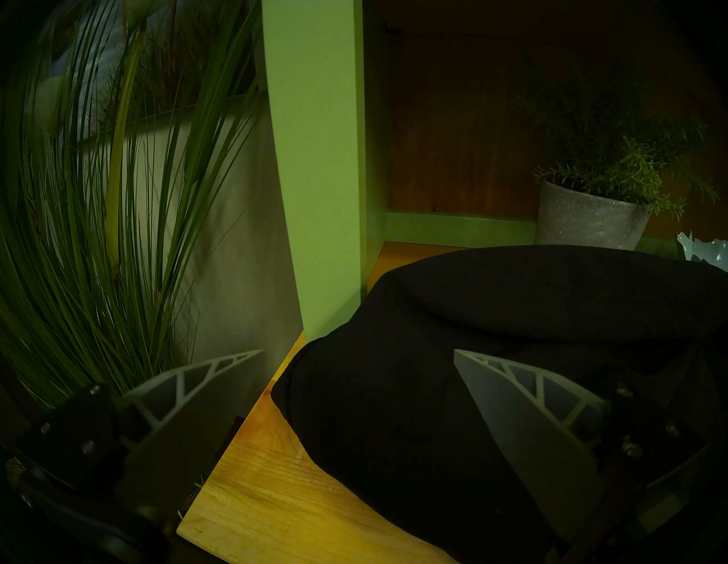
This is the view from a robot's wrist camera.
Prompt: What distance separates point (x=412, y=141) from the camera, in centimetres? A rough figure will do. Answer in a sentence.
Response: In camera coordinates, point (x=412, y=141) has a depth of 40 centimetres.

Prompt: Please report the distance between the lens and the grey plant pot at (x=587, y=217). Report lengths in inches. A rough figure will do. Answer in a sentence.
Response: The camera sees the grey plant pot at (x=587, y=217) at a depth of 11 inches.

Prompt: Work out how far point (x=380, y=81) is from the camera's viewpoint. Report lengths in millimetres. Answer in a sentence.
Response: The range from the camera to point (x=380, y=81) is 311 millimetres.

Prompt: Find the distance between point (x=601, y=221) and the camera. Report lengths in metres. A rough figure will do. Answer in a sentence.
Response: From the lens, point (x=601, y=221) is about 0.26 metres away.

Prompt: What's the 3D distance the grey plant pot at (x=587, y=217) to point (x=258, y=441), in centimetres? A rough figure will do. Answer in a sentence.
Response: The 3D distance between the grey plant pot at (x=587, y=217) and point (x=258, y=441) comes to 38 centimetres.

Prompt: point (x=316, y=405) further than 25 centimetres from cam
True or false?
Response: false

